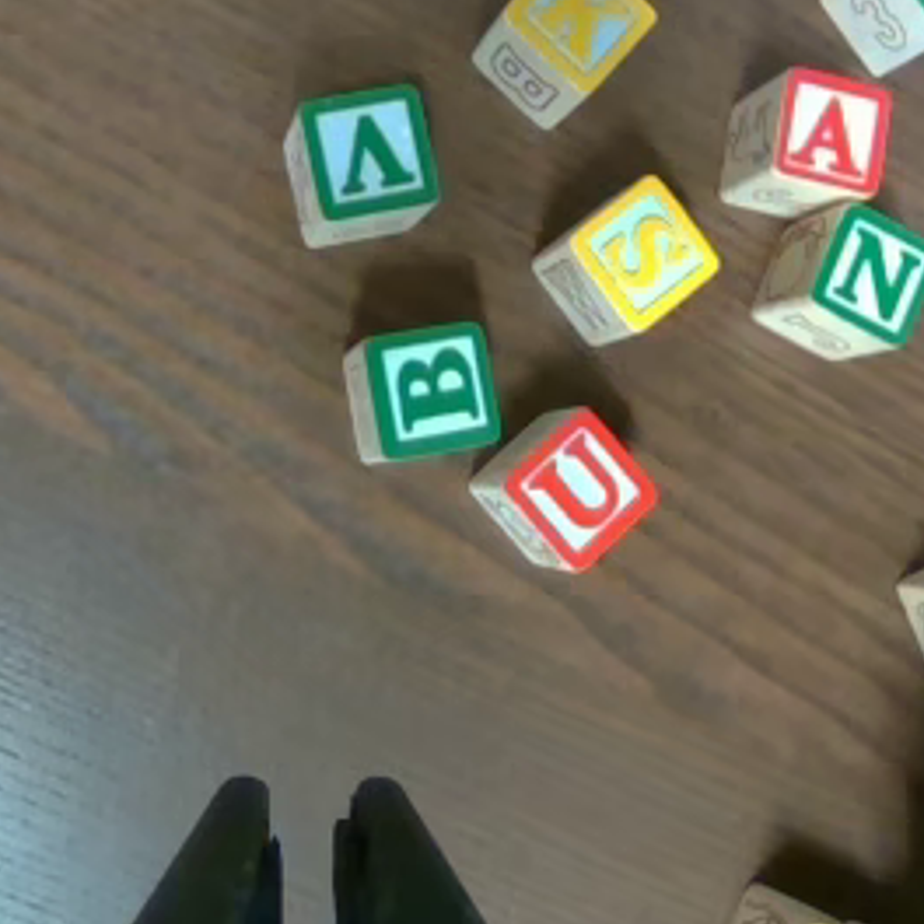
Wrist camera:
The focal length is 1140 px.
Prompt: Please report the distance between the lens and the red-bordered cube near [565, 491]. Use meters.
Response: 0.279 m

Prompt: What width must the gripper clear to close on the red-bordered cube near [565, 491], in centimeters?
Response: 3.4 cm

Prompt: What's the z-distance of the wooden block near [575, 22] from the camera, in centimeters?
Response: 28.5 cm

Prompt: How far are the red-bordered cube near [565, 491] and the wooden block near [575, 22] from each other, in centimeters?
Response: 11.8 cm

